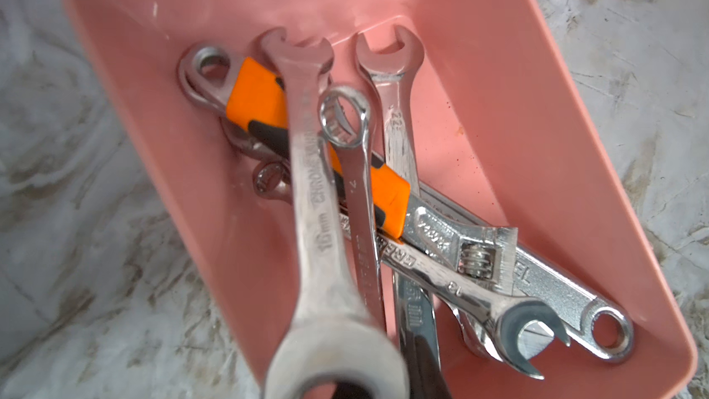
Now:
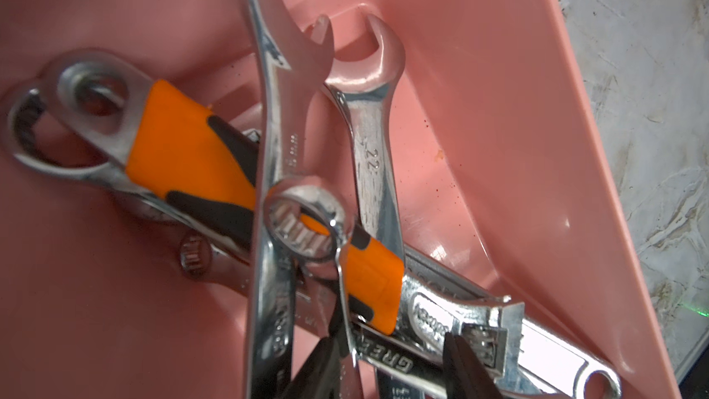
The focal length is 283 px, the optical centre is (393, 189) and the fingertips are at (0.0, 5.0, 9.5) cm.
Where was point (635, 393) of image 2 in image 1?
[648, 336]
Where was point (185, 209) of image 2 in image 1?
[258, 136]
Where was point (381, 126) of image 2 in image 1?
[404, 98]
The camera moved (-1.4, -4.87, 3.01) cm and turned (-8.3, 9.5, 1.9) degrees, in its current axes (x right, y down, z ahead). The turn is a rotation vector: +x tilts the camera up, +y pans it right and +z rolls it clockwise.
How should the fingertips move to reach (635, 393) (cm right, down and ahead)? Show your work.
Same point in image 1: (648, 336)
Lens distortion: small
Without the rotation = (648, 336) rotated by (8.3, -9.5, -1.9) degrees = (566, 268)
Disparity in y = 268 - 393 = -125 px
Pixels from centre = 268 - 189 = 79 px
Depth = (focal length · move down - pixels from centre · move ahead) / disparity = (283 · (-4.87) - 79 · 3.01) / (-125) = (-1378.21 - 237.79) / (-125) = -1616 / (-125) = 12.9 cm
Right of the camera ≈ 11.1 cm
Down from the camera ≈ 8.7 cm
Offset = (right, down, depth) - fingertips = (11.1, 8.7, 12.9) - (0.0, 5.0, 9.5) = (11.1, 3.7, 3.4) cm
If I closed now, would that point be between the fingertips? no
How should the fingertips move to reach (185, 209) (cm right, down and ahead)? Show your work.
Same point in image 1: (258, 136)
Lens distortion: small
Without the rotation = (258, 136) rotated by (8.3, -9.5, -1.9) degrees = (185, 90)
Disparity in y = 90 - 209 = -119 px
Pixels from centre = 90 - 189 = -99 px
Depth = (focal length · move down - pixels from centre · move ahead) / disparity = (283 · (-4.87) - (-99) · 3.01) / (-119) = (-1378.21 - (-297.99)) / (-119) = -1080.22 / (-119) = 9.1 cm
Right of the camera = (x - centre x) · depth / focal length = (185 - 393) · 9.1 / 283 = -6.7 cm
Down from the camera = (y - centre y) · depth / focal length = (209 - 189) · 9.1 / 283 = 0.6 cm
Offset = (right, down, depth) - fingertips = (-6.7, 0.6, 9.1) - (0.0, 5.0, 9.5) = (-6.7, -4.4, -0.4) cm
If I closed now, would that point be between the fingertips? no
